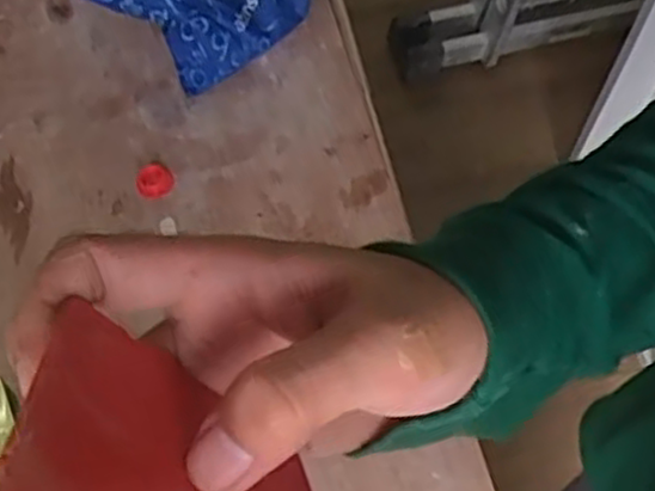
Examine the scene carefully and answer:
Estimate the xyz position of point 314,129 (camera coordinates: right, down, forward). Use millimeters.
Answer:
(-15, -139, 1021)

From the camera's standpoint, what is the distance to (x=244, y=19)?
3.314 ft

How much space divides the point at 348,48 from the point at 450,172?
56.1 centimetres

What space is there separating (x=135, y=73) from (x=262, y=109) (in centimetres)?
16.8

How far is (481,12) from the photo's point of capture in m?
1.591

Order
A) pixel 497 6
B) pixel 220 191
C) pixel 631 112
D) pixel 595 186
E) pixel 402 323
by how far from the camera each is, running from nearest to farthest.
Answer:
pixel 402 323 < pixel 595 186 < pixel 220 191 < pixel 631 112 < pixel 497 6

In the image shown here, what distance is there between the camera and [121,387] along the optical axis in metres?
0.193

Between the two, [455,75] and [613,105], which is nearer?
[613,105]

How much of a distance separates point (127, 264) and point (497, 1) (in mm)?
1416

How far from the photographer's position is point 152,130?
3.322ft

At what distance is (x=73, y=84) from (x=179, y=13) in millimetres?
187

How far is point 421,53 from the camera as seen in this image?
1565 millimetres

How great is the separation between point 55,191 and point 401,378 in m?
0.852

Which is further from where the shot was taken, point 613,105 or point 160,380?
point 613,105

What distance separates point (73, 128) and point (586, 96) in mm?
998

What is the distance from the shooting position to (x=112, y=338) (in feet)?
0.654

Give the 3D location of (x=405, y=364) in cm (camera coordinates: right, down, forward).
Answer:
(1.8, 2.7, 19.6)

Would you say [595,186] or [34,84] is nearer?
[595,186]

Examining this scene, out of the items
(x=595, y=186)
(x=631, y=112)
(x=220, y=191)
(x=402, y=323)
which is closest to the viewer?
(x=402, y=323)

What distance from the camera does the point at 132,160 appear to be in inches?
39.26

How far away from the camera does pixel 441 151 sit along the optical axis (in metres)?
1.585

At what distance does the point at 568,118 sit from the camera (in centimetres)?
160.6

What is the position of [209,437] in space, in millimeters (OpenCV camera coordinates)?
(-26, 42, 192)
